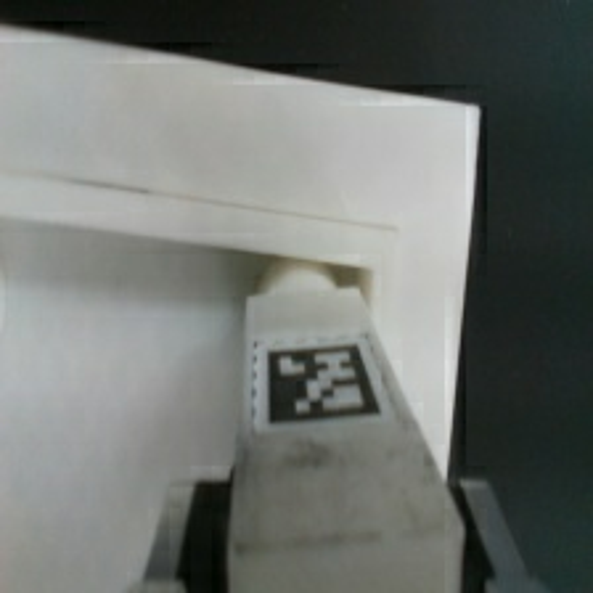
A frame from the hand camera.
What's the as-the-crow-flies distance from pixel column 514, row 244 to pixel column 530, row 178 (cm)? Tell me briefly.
Measured point to point, pixel column 514, row 244 and pixel column 530, row 178 are 1.4 centimeters apart.
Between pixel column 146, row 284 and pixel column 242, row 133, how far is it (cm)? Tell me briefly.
The distance separating pixel column 242, row 133 and pixel column 146, row 284 is roughly 5.3 centimeters.
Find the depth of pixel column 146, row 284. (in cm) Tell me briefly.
The distance from the camera to pixel column 146, row 284 is 14.3 centimeters.
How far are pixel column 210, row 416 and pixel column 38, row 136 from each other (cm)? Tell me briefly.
Between pixel column 210, row 416 and pixel column 38, row 136, the distance is 7.2 centimeters.
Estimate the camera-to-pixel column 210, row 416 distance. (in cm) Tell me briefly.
Measured from the camera, pixel column 210, row 416 is 15.0 centimeters away.
